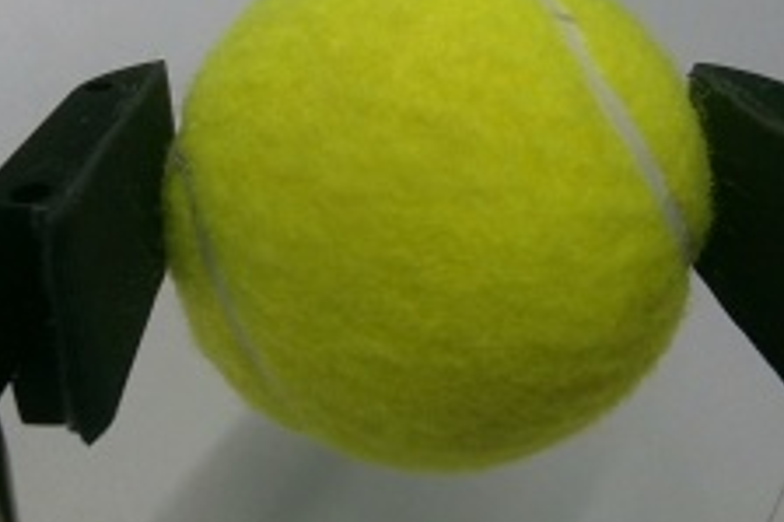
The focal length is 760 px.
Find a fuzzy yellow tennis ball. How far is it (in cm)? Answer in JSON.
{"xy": [439, 194], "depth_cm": 7.7}
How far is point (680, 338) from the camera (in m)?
0.186
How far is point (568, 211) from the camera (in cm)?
7.9
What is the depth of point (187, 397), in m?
0.160
